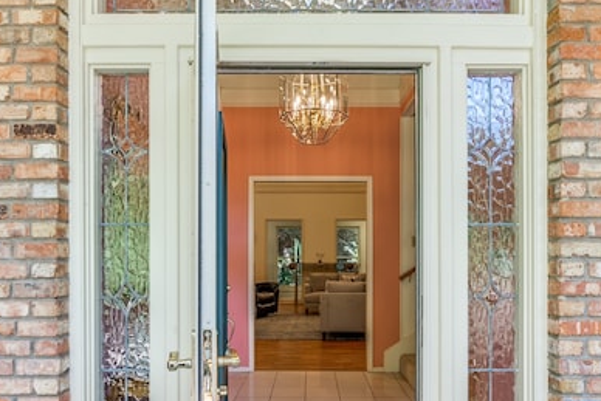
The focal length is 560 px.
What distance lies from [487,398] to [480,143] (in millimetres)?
985

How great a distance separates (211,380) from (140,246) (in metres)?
0.79

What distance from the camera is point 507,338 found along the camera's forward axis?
83.8 inches

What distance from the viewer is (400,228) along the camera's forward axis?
605 centimetres

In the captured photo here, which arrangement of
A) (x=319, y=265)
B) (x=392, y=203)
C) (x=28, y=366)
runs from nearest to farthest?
(x=28, y=366), (x=392, y=203), (x=319, y=265)

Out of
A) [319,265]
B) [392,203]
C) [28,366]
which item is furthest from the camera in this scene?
[319,265]

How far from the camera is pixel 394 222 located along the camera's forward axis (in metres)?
6.10

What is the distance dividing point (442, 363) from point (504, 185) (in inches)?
28.3

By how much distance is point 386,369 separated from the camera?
231 inches

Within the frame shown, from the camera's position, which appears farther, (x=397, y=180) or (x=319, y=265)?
(x=319, y=265)

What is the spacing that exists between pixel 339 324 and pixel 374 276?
2.07 m

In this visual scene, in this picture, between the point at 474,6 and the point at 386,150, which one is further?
the point at 386,150

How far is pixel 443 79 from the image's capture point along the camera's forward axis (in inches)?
83.3

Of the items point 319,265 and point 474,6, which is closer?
point 474,6

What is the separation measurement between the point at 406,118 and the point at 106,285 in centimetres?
446

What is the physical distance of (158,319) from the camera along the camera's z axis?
209 centimetres

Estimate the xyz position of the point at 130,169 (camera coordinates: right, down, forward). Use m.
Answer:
(-0.66, -0.12, 2.16)

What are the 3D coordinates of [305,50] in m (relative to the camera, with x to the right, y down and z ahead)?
(0.02, -0.57, 2.12)

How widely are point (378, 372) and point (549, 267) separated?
4079 millimetres

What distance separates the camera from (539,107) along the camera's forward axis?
6.86ft

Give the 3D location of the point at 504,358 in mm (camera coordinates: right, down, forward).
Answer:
(783, 608, 2121)

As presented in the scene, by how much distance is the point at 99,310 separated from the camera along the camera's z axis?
2.11 m

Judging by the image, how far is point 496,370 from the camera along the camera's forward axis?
6.94 feet
